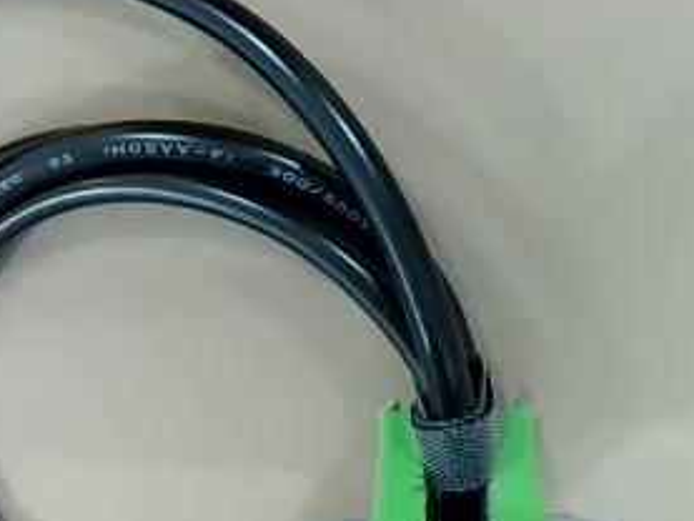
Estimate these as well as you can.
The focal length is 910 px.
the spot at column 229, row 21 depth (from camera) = 13.5 centimetres
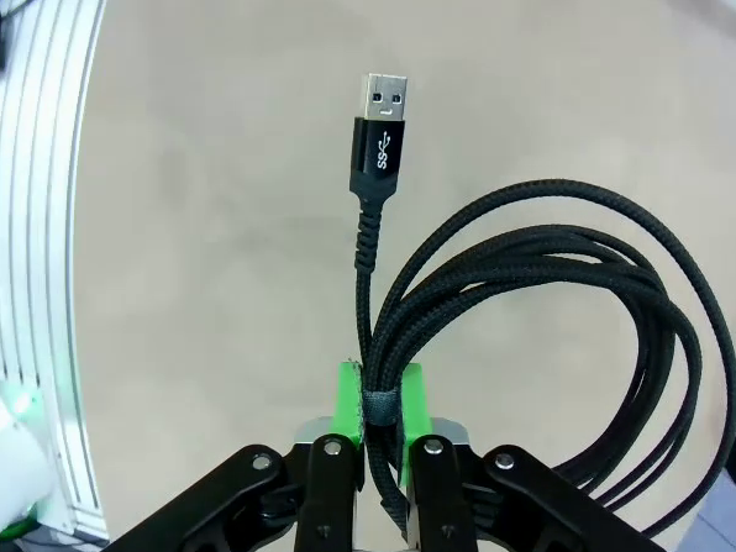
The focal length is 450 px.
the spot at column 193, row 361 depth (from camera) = 27.5 centimetres
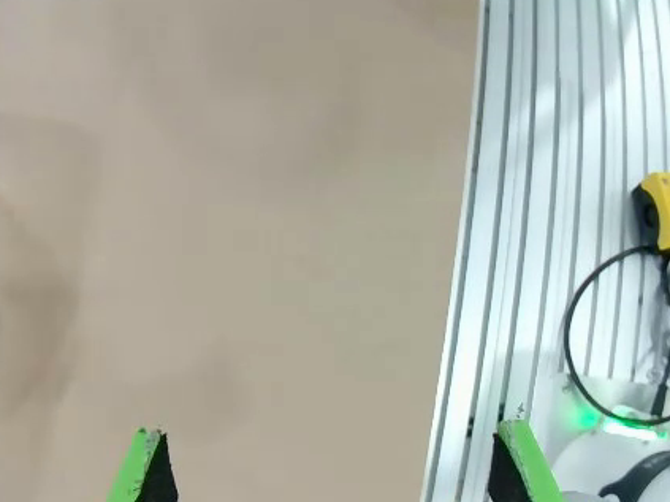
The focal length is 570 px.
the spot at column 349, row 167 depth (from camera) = 42.1 centimetres
